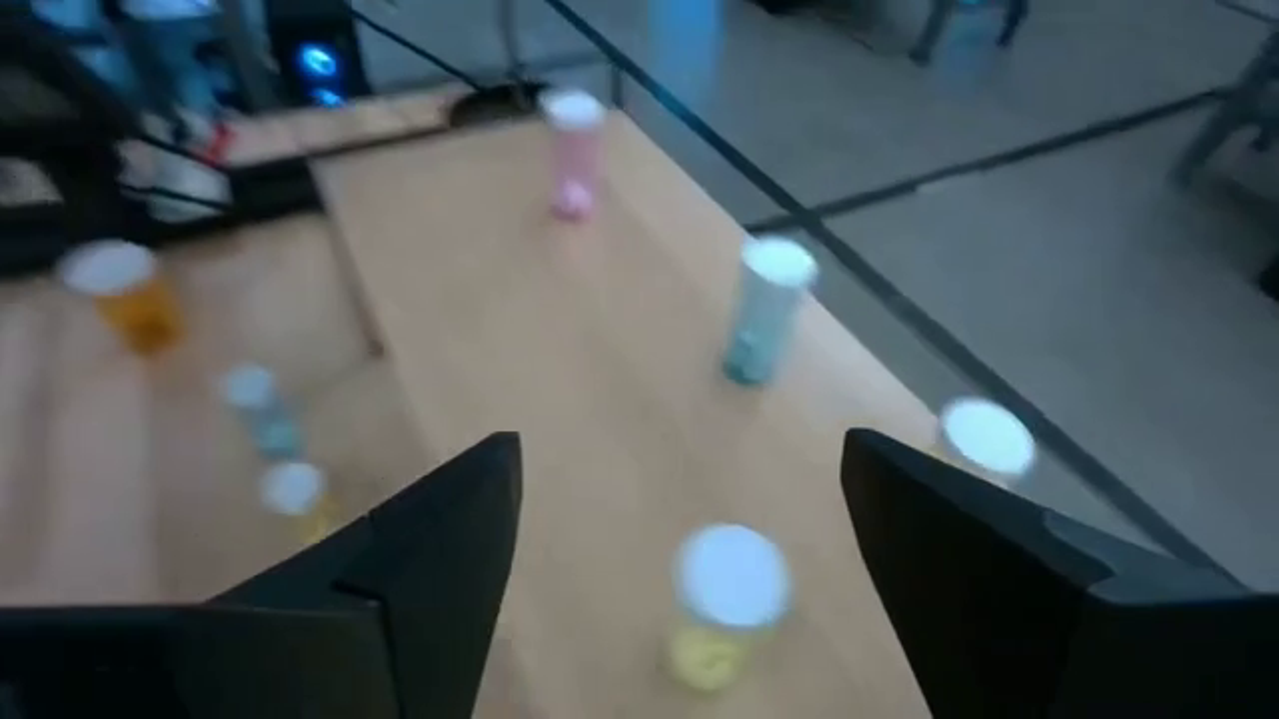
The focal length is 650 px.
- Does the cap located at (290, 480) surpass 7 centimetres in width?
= nope
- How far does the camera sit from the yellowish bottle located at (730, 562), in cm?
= 16.1
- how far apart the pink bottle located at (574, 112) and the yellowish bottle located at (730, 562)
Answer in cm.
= 23.2
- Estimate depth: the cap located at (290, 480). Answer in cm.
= 33.2
